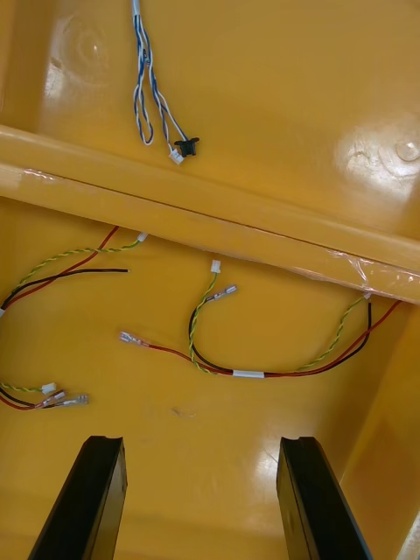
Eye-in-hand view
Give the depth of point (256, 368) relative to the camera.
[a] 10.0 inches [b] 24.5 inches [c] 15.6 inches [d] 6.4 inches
a
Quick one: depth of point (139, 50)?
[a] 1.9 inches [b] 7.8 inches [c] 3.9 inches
b
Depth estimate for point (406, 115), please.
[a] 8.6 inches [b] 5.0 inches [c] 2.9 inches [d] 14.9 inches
a
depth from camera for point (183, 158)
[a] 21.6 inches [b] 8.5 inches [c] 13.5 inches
b
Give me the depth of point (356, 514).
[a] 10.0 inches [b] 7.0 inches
a
